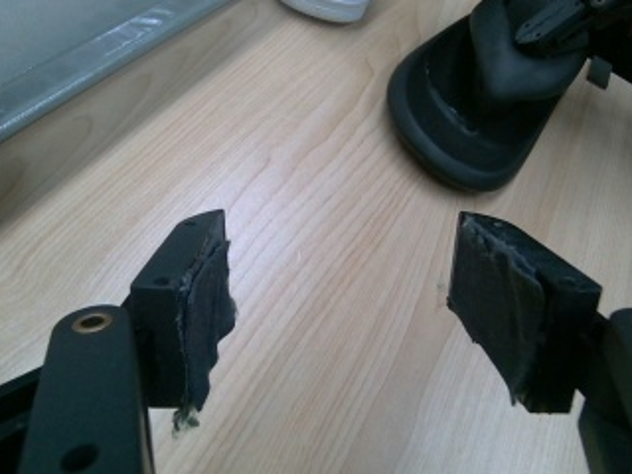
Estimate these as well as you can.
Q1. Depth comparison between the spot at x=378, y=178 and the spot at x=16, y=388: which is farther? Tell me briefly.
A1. The spot at x=378, y=178, I'd say.

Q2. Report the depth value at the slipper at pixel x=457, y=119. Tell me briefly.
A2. Close to 29.1 centimetres.

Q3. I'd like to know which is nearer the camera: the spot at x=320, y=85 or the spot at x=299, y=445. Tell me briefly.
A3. the spot at x=299, y=445

